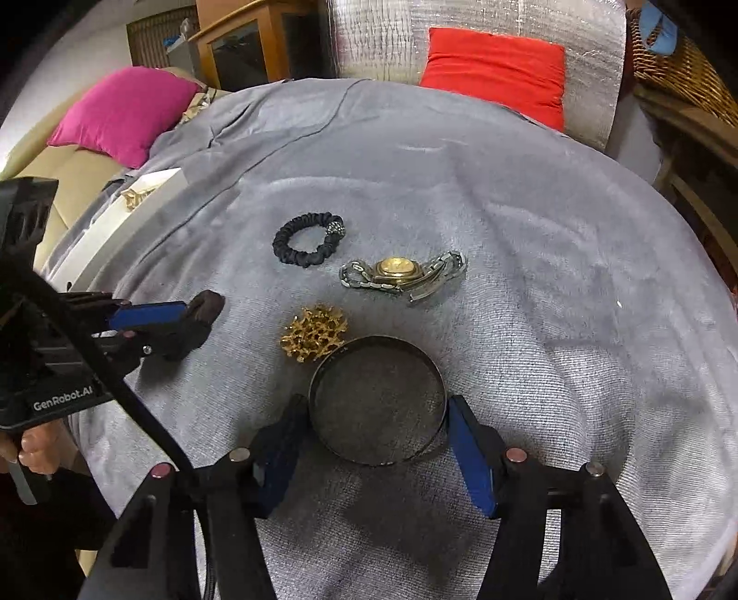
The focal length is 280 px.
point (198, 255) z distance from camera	0.21 meters
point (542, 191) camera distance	0.23 meters
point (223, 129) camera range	0.49 meters
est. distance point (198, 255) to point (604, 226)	0.39 meters
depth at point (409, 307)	0.16 meters
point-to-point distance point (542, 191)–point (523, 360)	0.21 meters
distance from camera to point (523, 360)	0.12 meters
